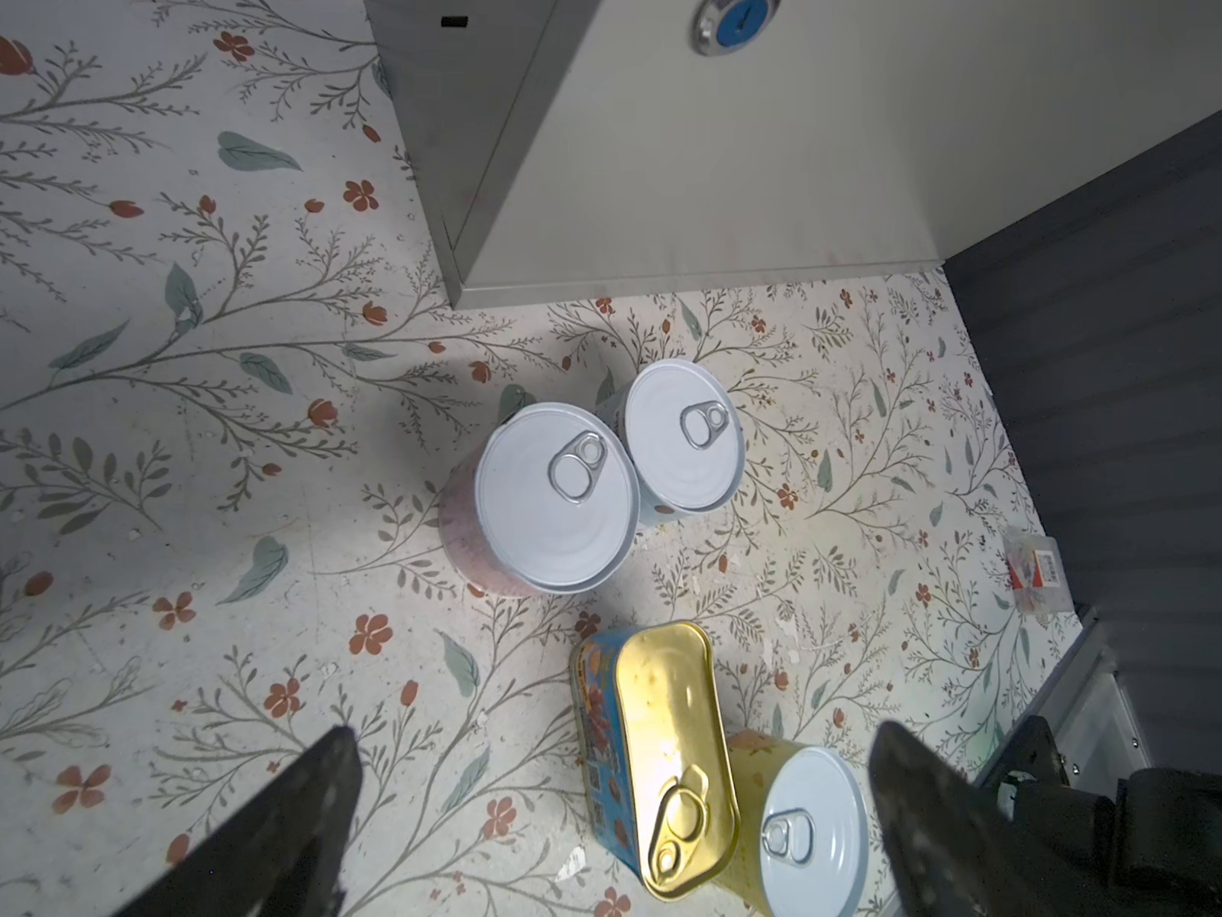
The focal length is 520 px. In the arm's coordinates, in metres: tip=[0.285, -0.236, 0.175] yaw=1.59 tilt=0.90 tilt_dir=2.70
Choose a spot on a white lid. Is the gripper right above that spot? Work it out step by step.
White lid: pixel (563, 539)
Where the gripper would land: (427, 689)
Error right in the image ≈ 0.037 m
Error up in the image ≈ 0.055 m
Image right, in the arm's axes = (cos(yaw), sin(yaw)) = (cos(1.59), sin(1.59)) = (-0.019, 1.000)
Image up, in the arm's axes = (-sin(yaw), cos(yaw)) = (-1.000, -0.019)
Move = error right · image right + error up · image up = 0.037 · (-0.019, 1.000) + 0.055 · (-1.000, -0.019) = (-0.056, 0.036) m
Target = tip + move = (0.285, -0.236) + (-0.056, 0.036) = (0.229, -0.200) m
Length of the move = √((-0.056)² + 0.036²) = 0.067 m
Lined up (within 0.02 m)? 0.067 ≥ 0.02, so no
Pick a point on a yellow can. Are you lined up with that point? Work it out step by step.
Yellow can: pixel (660, 781)
Where the gripper would land: (427, 689)
Error right in the image ≈ 0.091 m
Error up in the image ≈ -0.036 m
Image right, in the arm's axes = (cos(yaw), sin(yaw)) = (cos(1.59), sin(1.59)) = (-0.019, 1.000)
Image up, in the arm's axes = (-sin(yaw), cos(yaw)) = (-1.000, -0.019)
Move = error right · image right + error up · image up = 0.091 · (-0.019, 1.000) + (-0.036) · (-1.000, -0.019) = (0.034, 0.092) m
Target = tip + move = (0.285, -0.236) + (0.034, 0.092) = (0.319, -0.144) m
Length of the move = √(0.034² + 0.092²) = 0.098 m
Lined up (within 0.02 m)? 0.098 ≥ 0.02, so no
